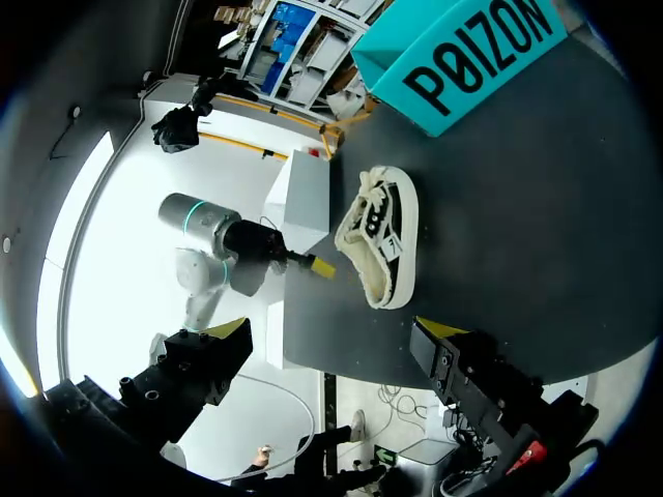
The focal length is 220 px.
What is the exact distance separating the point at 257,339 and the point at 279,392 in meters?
0.488

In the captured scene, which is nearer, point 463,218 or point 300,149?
point 463,218

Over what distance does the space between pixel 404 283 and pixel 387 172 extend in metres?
0.193

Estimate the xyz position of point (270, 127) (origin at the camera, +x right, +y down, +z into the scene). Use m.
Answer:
(-0.668, -1.284, 2.068)

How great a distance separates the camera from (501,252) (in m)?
0.209

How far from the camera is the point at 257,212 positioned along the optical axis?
6.149 ft

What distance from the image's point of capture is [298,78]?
1709 millimetres

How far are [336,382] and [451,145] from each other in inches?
76.19

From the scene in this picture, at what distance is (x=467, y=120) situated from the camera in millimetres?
265

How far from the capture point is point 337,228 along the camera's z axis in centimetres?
60.0

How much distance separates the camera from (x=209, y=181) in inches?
68.04

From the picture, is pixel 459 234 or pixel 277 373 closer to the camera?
pixel 459 234

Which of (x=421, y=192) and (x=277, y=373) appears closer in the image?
(x=421, y=192)

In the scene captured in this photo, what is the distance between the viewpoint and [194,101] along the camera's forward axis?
55.87 inches

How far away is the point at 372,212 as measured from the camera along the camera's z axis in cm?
33.0

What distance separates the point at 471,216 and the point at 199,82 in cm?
275.8

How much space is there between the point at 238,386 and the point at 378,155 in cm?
172.1

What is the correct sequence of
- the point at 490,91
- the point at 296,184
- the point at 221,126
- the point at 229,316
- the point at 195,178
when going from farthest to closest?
the point at 221,126 > the point at 195,178 > the point at 229,316 > the point at 296,184 > the point at 490,91

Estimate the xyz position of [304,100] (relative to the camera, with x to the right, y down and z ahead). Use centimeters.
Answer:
(-31.4, -161.2, 203.5)

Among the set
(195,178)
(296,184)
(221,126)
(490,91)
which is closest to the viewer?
(490,91)

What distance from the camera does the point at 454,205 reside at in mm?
286

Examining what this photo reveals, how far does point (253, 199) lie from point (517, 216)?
1987mm

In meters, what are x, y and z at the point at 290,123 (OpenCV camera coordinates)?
(-0.465, -1.363, 2.141)
